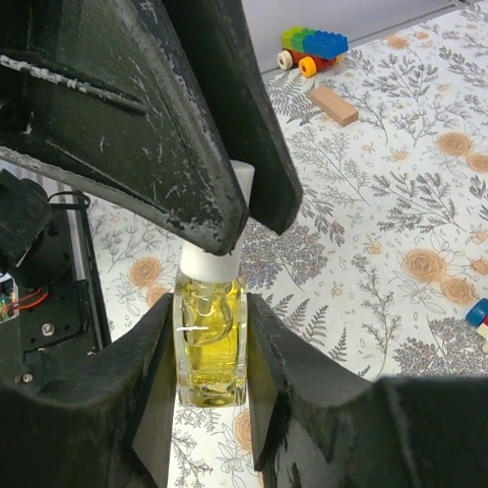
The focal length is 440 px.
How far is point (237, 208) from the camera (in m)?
0.10
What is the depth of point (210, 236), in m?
0.10
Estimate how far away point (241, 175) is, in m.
0.11
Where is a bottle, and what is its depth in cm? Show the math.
Pixel: (210, 307)
Edges: (173, 323), (246, 323)
Apparent size = 246 − 173 = 73 px
Real size ≈ 2.0 cm
Distance = focal length × real size / apparent size = 440 × 2.0 / 73 = 12.1 cm
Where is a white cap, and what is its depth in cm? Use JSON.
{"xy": [204, 266], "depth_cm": 11.3}
